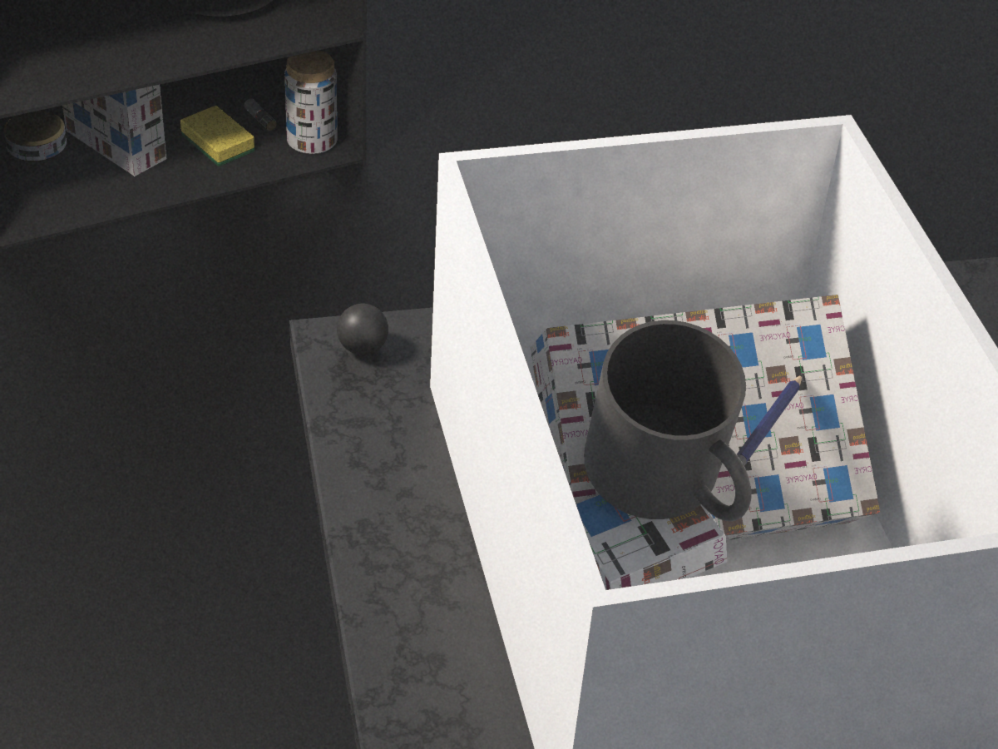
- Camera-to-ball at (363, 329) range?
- The ball at (363, 329) sits about 1.35 m away.
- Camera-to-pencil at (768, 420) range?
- The pencil at (768, 420) sits about 1.18 m away.
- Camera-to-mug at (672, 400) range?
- The mug at (672, 400) sits about 1.18 m away.
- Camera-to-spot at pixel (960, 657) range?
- The spot at pixel (960, 657) sits about 1.04 m away.
